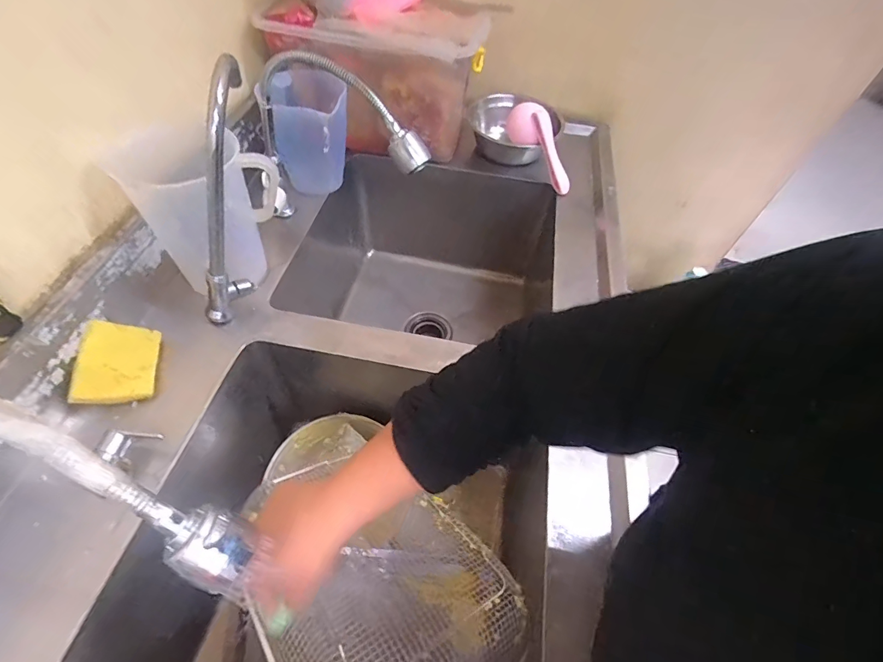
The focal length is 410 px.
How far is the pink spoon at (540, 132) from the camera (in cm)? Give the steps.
Edge pixels: (530, 101), (558, 195)
True size across the line of sight: about 20.3 cm
Size in the image = sqrt((558 - 530)^2 + (195 - 101)^2) = 98 px
Depth = focal length * true size / size in the image = 410 * 20.3 / 98 = 84.9 cm
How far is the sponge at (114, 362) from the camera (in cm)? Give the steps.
Edge pixels: (73, 363), (158, 363)
True size across the line of sight: about 11.0 cm
Size in the image = 158 - 73 = 85 px
Depth = focal length * true size / size in the image = 410 * 11.0 / 85 = 53.1 cm
